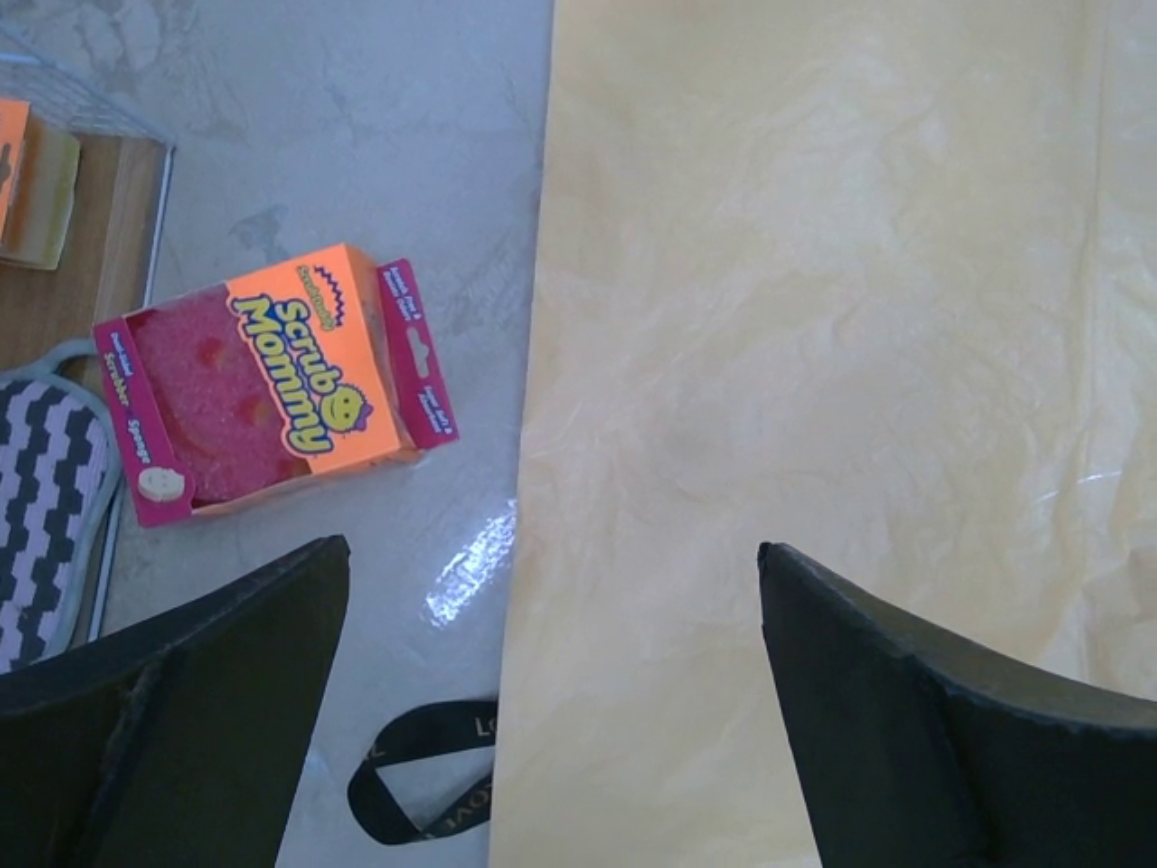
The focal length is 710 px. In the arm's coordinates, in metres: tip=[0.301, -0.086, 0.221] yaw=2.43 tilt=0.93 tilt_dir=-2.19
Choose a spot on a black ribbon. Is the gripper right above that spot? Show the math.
Black ribbon: at (443, 727)
Where the gripper would land: (620, 524)
Error right in the picture: about -0.089 m
Error up in the picture: about -0.102 m
Picture right, in the arm's axes = (cos(yaw), sin(yaw)) = (cos(2.43), sin(2.43)) = (-0.757, 0.653)
Picture up, in the arm's axes = (-sin(yaw), cos(yaw)) = (-0.653, -0.757)
Move = error right * picture right + error up * picture up = -0.089 * (-0.757, 0.653) + (-0.102) * (-0.653, -0.757) = (0.134, 0.019) m
New position = tip + move = (0.301, -0.086) + (0.134, 0.019) = (0.435, -0.067) m
Distance to move = sqrt(0.134^2 + 0.019^2) = 0.135 m
Lined up (within 0.02 m)? 0.135 >= 0.02, so no
